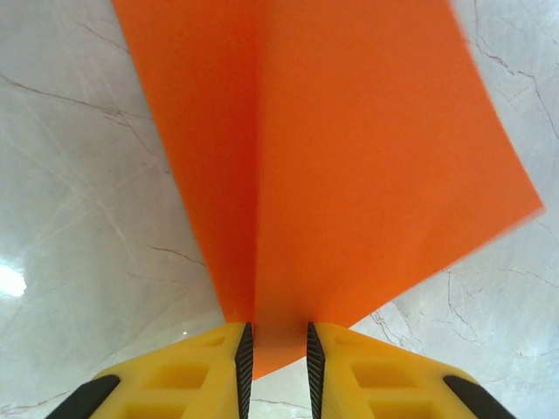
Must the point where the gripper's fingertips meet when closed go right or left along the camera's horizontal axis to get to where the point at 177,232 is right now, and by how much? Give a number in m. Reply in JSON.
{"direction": "left", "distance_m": 0.029}

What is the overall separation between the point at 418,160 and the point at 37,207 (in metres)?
0.116

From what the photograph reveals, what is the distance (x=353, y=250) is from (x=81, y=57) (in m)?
0.095

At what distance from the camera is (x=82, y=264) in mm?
87

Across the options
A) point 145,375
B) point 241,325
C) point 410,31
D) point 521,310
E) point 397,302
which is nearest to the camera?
point 145,375

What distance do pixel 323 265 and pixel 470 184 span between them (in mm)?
70

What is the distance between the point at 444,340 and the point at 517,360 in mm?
60

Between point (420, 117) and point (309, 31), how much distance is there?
0.049 m

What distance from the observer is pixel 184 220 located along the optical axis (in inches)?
3.76

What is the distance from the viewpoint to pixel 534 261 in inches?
6.43

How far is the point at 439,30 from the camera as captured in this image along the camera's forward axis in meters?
0.116

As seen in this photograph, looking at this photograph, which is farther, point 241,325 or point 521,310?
point 521,310

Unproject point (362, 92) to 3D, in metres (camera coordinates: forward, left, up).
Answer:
(0.108, -0.028, 0.037)

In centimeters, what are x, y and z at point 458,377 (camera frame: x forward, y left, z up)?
(6.2, -3.3, -3.0)

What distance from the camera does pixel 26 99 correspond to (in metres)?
0.076

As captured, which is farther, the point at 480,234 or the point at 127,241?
the point at 480,234

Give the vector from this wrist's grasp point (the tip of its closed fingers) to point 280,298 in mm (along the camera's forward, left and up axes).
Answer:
(16, 0, 7)

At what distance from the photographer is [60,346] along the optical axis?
89mm

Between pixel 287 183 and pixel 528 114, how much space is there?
0.114 metres

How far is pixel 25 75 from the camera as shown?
0.248ft

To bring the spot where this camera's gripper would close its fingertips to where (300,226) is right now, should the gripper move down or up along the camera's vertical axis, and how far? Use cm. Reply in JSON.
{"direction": "up", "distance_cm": 3.0}

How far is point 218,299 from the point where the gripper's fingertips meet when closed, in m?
0.023

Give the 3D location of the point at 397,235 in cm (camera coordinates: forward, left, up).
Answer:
(12.4, -4.4, -0.9)

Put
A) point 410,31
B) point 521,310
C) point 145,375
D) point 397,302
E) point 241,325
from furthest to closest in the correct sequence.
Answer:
point 521,310 > point 397,302 > point 410,31 > point 241,325 > point 145,375

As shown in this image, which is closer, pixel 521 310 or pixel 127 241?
pixel 127 241

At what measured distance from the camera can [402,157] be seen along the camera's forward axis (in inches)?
4.63

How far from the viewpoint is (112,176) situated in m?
0.086
